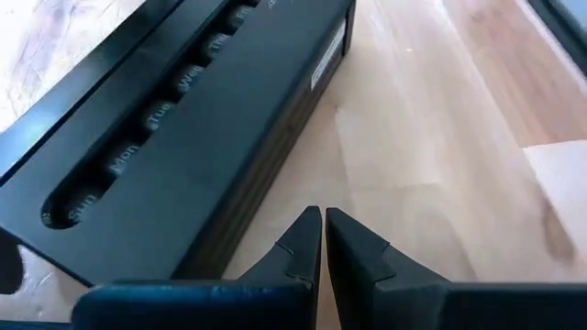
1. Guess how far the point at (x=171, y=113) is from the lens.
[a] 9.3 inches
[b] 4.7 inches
b
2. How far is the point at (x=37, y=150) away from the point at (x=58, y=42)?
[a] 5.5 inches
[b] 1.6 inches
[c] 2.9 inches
a
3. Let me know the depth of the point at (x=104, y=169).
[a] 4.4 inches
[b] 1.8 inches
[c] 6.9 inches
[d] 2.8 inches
a
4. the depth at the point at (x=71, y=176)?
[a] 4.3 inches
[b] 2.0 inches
a
